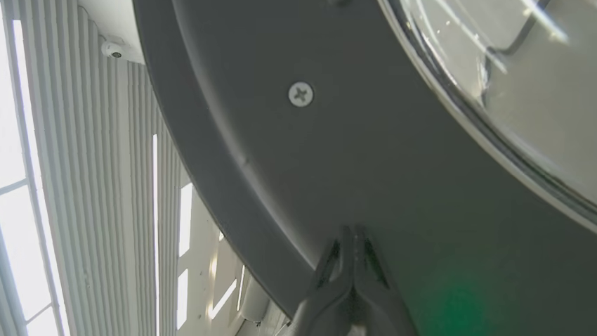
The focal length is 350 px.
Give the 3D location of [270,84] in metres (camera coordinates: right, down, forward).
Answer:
(-0.009, -0.029, 0.124)

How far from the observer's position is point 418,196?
0.389 feet

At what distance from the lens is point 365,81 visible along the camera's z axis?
12.0 cm

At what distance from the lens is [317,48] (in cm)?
12.1

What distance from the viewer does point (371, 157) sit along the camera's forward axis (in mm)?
120

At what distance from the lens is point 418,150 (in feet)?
0.387

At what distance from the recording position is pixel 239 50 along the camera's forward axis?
0.126m

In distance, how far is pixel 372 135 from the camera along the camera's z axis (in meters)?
0.119

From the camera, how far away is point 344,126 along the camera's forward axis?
0.120 meters

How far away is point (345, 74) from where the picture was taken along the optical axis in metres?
0.120

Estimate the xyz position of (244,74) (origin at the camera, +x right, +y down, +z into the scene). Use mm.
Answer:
(-18, -33, 126)

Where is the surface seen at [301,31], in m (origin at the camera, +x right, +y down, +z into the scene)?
(0.001, -0.047, 0.122)
